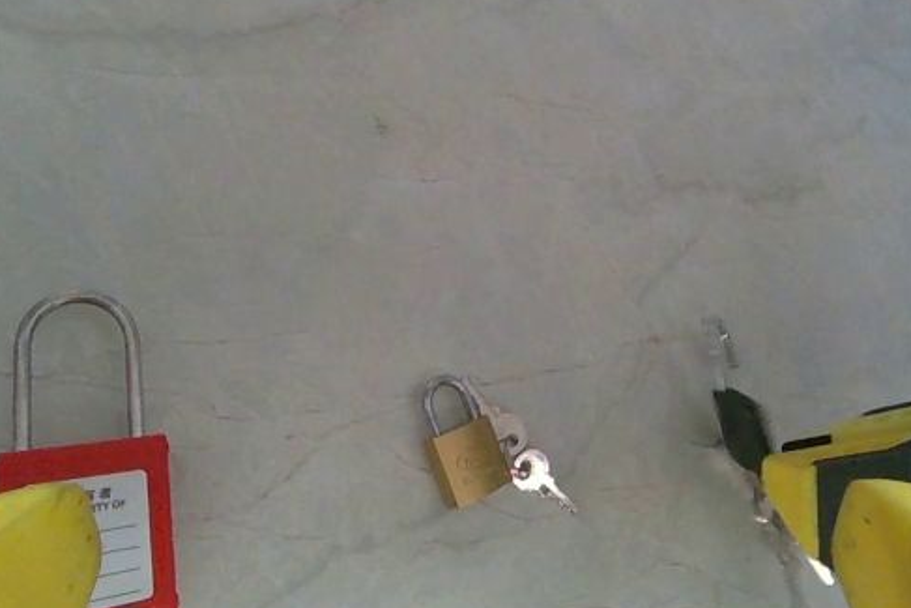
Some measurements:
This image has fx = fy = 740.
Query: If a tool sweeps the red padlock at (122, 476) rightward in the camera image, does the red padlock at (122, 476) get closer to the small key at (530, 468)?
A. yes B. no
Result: A
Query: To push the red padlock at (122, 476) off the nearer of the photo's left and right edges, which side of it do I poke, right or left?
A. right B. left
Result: A
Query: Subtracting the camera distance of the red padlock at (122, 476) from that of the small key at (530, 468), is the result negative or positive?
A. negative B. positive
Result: B
